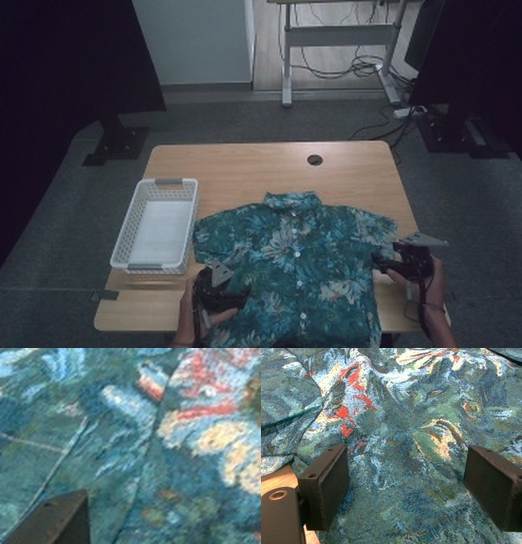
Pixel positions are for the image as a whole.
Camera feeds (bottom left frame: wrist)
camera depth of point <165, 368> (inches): 7
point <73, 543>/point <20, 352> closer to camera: point <73, 543>
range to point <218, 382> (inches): 6
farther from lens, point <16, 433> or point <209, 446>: point <16, 433>
